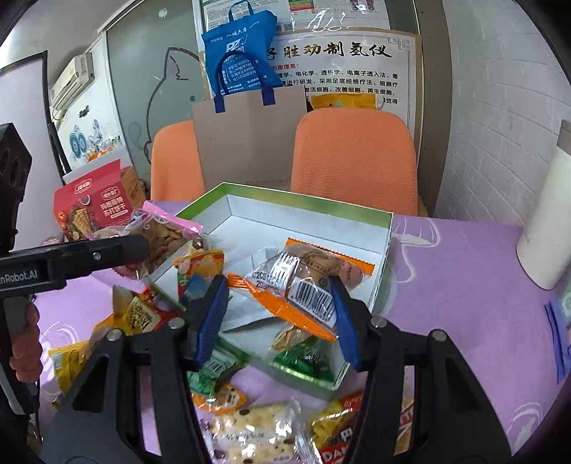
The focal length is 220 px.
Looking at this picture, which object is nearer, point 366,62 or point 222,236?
point 222,236

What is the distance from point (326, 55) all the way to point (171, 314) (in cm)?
93.6

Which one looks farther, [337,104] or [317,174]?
[337,104]

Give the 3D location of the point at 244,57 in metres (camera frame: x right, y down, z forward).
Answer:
(-0.115, -0.612, 0.628)

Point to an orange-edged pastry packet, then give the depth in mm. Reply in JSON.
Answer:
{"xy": [303, 282], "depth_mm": 110}

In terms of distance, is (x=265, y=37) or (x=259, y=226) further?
(x=265, y=37)

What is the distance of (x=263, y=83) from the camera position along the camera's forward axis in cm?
66.7

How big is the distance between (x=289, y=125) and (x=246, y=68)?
300 millimetres

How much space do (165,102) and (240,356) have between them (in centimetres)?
132.4

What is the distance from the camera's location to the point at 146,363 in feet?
0.198

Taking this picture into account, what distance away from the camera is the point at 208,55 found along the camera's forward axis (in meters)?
0.662

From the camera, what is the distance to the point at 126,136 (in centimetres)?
122.9

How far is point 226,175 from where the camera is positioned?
80.6 cm

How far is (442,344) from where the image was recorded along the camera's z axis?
0.179ft

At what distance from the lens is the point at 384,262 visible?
17.9cm

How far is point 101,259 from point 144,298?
152 mm

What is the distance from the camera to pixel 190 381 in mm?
134

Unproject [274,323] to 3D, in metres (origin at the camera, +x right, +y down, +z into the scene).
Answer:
(-0.001, 0.105, 0.217)
